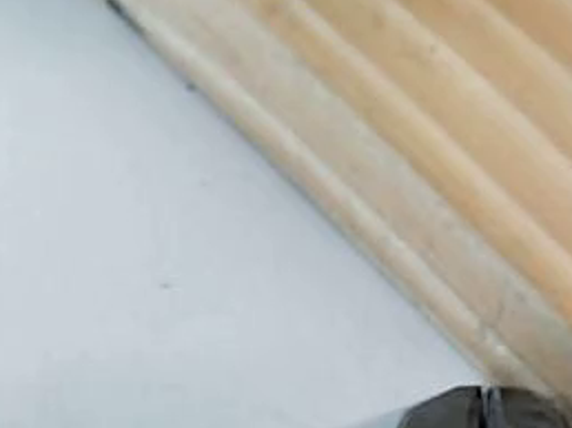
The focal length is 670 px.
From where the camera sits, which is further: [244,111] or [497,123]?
[244,111]

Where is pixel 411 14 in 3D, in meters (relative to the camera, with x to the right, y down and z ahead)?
(0.018, -0.028, 0.102)

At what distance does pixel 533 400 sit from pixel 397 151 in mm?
37

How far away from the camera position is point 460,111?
93 millimetres

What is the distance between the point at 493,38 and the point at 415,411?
52mm

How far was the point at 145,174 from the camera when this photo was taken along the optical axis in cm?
11.6

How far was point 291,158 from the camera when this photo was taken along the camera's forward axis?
0.363 ft

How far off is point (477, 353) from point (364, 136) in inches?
1.34

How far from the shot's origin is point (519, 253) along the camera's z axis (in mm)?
83

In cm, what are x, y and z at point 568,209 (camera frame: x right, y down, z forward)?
(3.7, -0.1, 8.5)

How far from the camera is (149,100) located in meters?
0.123

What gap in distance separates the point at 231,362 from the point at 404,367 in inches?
0.98

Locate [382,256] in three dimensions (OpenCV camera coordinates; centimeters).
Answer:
(1.4, 0.6, 10.2)

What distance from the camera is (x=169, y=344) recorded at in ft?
0.335

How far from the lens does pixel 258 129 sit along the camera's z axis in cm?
11.4

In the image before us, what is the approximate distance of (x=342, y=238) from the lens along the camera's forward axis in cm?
10.9

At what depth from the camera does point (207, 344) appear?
0.334ft

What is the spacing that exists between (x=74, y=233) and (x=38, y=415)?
27 mm

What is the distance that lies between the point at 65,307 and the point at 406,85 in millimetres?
58
